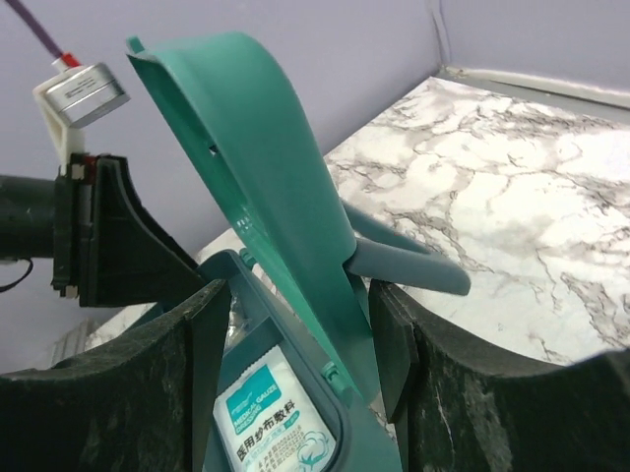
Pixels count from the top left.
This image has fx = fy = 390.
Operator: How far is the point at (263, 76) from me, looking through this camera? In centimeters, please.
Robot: 10.2
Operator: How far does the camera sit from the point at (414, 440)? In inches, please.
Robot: 3.5
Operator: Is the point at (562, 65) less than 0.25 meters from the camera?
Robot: No
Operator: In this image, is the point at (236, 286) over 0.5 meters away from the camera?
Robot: No
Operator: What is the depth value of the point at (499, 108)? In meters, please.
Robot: 0.477
